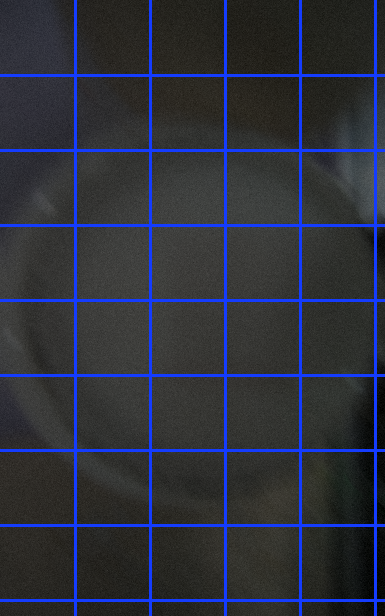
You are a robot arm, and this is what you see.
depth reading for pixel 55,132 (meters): 0.108
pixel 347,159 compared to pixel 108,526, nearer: pixel 108,526
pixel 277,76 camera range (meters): 0.043
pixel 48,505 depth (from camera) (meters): 0.109
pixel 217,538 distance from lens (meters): 0.131
